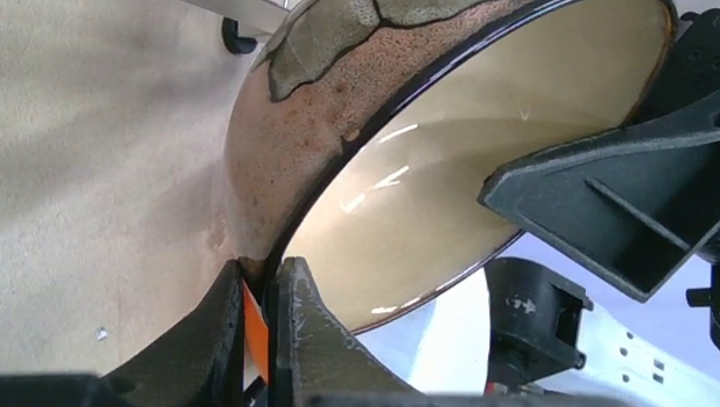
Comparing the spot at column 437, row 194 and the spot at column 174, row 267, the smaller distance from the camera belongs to the spot at column 437, row 194.
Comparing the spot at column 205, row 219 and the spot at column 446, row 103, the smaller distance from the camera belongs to the spot at column 446, row 103.
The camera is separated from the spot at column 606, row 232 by 7.7 inches.
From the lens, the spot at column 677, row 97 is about 8.0 inches away.
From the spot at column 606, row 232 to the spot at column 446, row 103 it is 2.7 inches.
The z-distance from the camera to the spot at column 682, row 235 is 7.7 inches.
